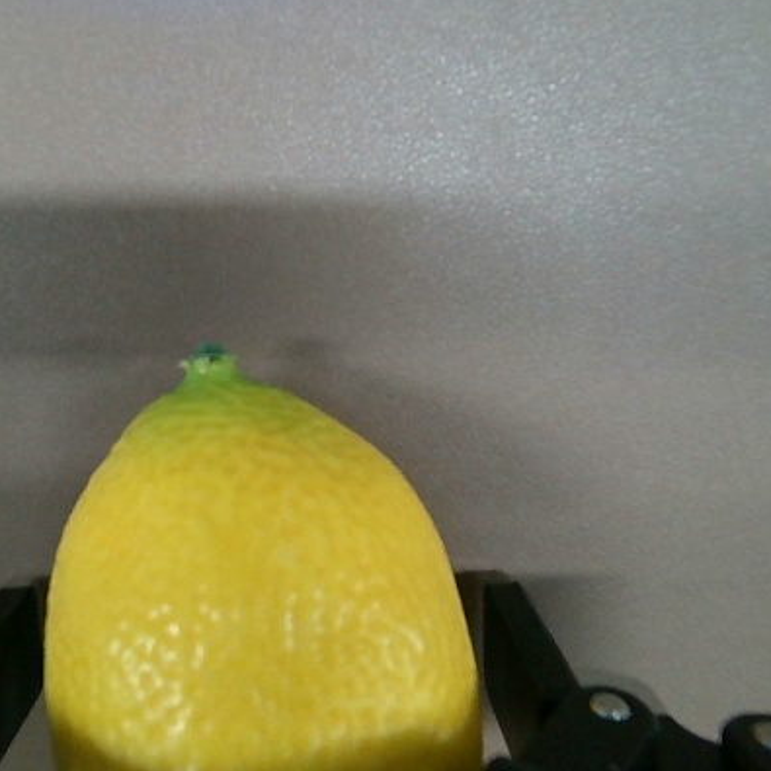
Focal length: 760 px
**How far apart sideways are the gripper tips and the lemon at pixel column 264, row 604, and in what direction?**
Right by 4 mm

